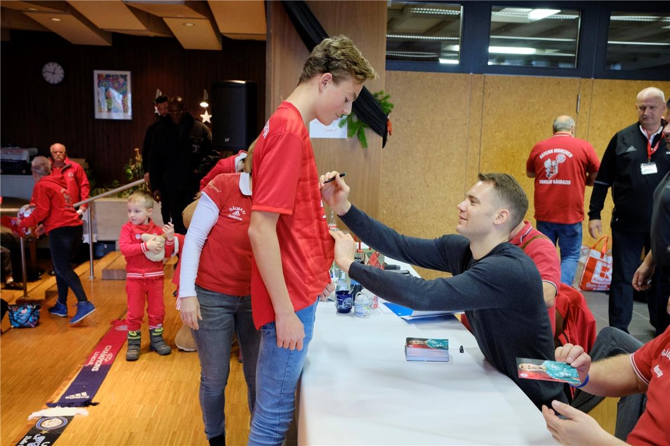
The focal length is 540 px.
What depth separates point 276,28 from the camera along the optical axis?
387 cm

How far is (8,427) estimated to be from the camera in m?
2.81

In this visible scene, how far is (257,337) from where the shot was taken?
2094 mm

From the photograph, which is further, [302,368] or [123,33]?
[123,33]

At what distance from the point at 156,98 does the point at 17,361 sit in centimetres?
278

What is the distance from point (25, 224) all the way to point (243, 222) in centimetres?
337

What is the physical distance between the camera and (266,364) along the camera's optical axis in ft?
4.96

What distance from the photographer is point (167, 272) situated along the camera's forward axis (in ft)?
20.9

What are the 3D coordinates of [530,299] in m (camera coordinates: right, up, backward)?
(0.58, -0.23, -1.59)

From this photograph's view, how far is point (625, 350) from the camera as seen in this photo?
1702mm

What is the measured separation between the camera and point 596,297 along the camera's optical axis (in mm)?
5355

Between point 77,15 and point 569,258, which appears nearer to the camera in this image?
point 569,258

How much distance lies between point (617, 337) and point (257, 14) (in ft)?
18.0

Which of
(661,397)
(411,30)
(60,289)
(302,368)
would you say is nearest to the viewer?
(661,397)

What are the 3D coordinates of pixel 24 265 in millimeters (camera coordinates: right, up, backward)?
(-2891, -397, -5000)

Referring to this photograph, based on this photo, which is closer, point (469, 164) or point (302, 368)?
point (302, 368)

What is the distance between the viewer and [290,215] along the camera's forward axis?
4.73 ft

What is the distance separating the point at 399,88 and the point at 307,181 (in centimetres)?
463

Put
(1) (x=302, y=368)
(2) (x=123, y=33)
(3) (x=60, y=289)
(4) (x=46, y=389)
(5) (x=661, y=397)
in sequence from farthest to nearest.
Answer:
(2) (x=123, y=33), (3) (x=60, y=289), (4) (x=46, y=389), (1) (x=302, y=368), (5) (x=661, y=397)

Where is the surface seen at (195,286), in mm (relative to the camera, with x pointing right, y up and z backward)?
(-520, -239, -2006)

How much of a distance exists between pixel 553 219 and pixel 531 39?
8.35ft

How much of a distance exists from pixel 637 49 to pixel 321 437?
6.59 meters

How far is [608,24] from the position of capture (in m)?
5.94
